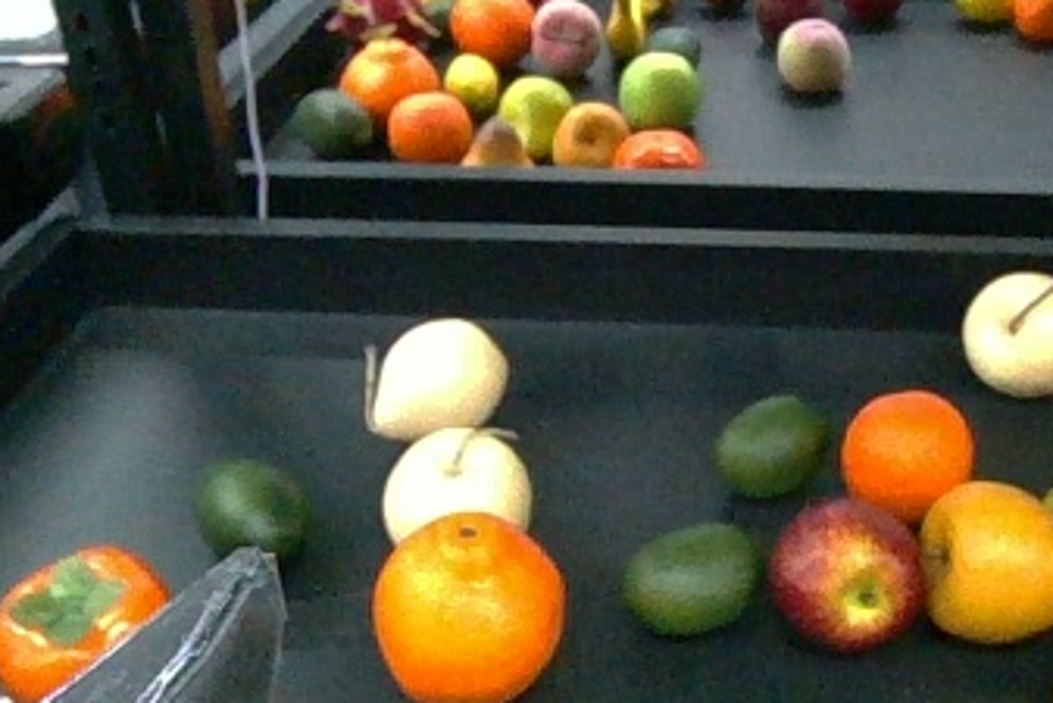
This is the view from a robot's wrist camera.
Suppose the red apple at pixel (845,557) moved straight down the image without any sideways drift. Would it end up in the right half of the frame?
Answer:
yes
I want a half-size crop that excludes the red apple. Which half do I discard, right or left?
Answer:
right
